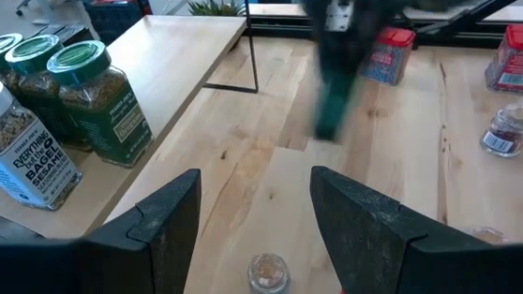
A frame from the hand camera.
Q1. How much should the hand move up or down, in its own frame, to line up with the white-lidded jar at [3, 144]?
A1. 26 mm down

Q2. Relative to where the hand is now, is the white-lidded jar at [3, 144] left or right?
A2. left

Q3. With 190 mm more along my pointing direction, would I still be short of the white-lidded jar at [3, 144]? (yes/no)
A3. no

